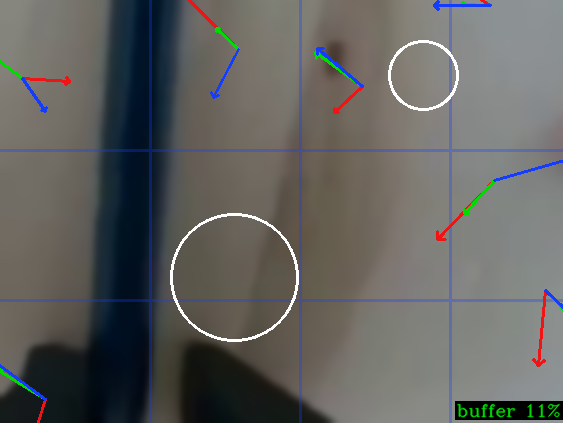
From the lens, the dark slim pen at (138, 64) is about 8.5cm away.
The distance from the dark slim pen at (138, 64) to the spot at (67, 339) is 3.1cm.
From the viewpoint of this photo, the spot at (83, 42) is 8.5cm away.
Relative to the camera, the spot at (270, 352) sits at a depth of 9.9cm.
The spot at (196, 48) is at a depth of 8.7cm.
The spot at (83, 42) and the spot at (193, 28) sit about 1.1cm from each other.
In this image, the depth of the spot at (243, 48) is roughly 8.8cm.
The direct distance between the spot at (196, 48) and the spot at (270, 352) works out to 3.4cm.
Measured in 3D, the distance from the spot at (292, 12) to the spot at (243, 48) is 0.6cm.
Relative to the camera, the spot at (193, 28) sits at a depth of 8.7cm.
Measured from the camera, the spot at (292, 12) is 8.9cm away.
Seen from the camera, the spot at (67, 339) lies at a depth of 9.4cm.
